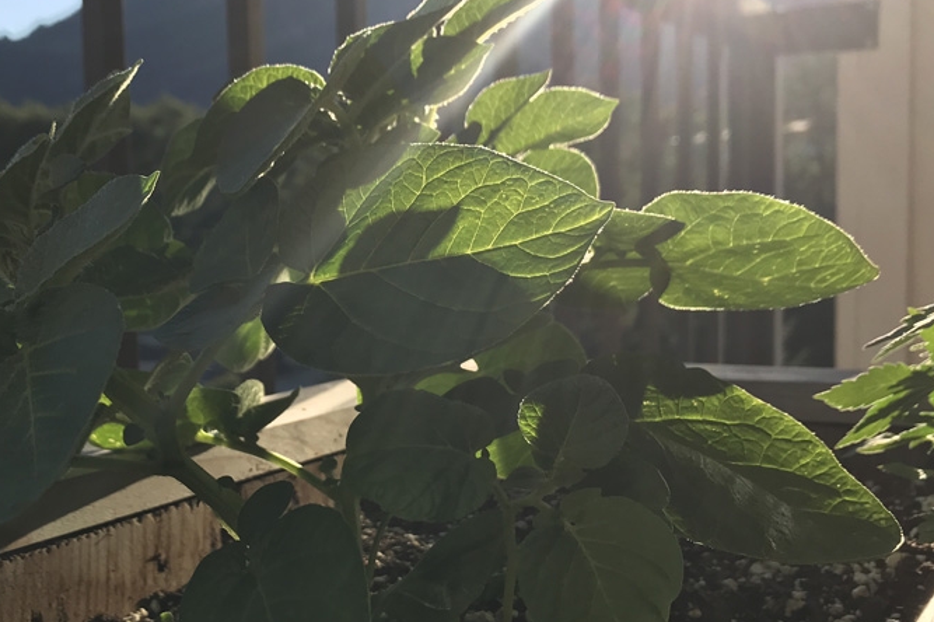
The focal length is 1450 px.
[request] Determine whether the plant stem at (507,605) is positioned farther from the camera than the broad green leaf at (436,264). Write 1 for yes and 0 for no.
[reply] 1
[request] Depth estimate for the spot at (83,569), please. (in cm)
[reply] About 49.8 cm.
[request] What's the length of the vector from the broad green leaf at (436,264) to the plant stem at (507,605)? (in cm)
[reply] About 11.3 cm.
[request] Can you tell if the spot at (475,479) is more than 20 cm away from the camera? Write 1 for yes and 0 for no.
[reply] 1
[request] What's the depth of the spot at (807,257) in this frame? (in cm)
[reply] About 39.8 cm.
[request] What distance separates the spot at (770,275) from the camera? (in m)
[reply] About 0.402 m.
